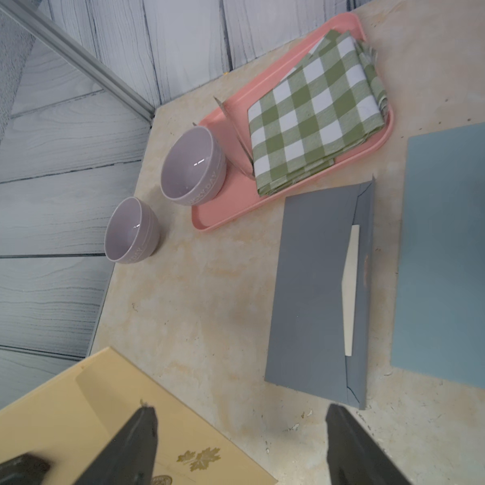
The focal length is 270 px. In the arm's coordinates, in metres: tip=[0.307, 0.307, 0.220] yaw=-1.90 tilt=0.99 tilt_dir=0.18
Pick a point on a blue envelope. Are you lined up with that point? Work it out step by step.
Blue envelope: pixel (483, 327)
Going straight down, the gripper lands at: (378, 385)
Offset right in the image ≈ 0.083 m
Offset up in the image ≈ 0.043 m
Image right, in the arm's axes = (cos(yaw), sin(yaw)) = (cos(-1.90), sin(-1.90)) = (-0.323, -0.946)
Image up, in the arm's axes = (-sin(yaw), cos(yaw)) = (0.946, -0.323)
Move = offset right × image right + offset up × image up = 0.083 × (-0.323, -0.946) + 0.043 × (0.946, -0.323) = (0.014, -0.092) m
Goal = tip + move = (0.307, 0.307) + (0.014, -0.092) = (0.321, 0.215) m
Distance to move = √(0.014² + (-0.092)²) = 0.093 m
Lined up (within 0.02 m)? 0.093 ≥ 0.02, so no
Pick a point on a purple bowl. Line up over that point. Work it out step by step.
Purple bowl: pixel (195, 162)
Going straight down, the gripper lands at: (378, 385)
Offset right in the image ≈ -0.218 m
Offset up in the image ≈ 0.301 m
Image right, in the arm's axes = (cos(yaw), sin(yaw)) = (cos(-1.90), sin(-1.90)) = (-0.323, -0.946)
Image up, in the arm's axes = (-sin(yaw), cos(yaw)) = (0.946, -0.323)
Move = offset right × image right + offset up × image up = -0.218 × (-0.323, -0.946) + 0.301 × (0.946, -0.323) = (0.355, 0.109) m
Goal = tip + move = (0.307, 0.307) + (0.355, 0.109) = (0.662, 0.416) m
Distance to move = √(0.355² + 0.109²) = 0.371 m
Lined up to begin with (within 0.02 m)? 0.371 ≥ 0.02, so no
